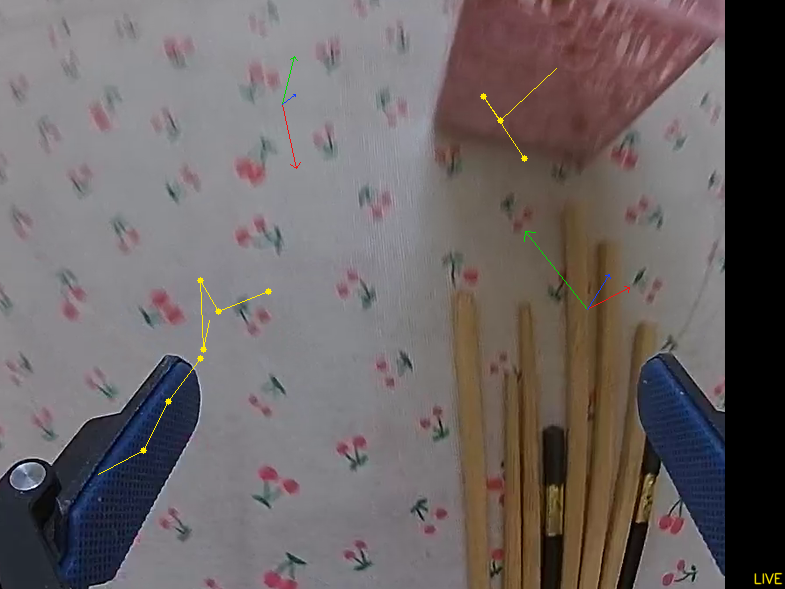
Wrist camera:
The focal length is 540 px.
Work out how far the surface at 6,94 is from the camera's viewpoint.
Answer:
~0.208 m
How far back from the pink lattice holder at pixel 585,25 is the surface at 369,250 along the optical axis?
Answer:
~0.079 m
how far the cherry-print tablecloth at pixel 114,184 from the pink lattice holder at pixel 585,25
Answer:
~0.180 m
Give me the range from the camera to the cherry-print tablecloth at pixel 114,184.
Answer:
~0.201 m
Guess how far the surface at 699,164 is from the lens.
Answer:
~0.202 m
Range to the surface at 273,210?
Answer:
~0.200 m
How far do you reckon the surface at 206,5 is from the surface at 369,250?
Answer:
~0.135 m
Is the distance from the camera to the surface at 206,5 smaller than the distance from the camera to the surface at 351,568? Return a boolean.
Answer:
false
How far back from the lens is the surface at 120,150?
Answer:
~0.203 m
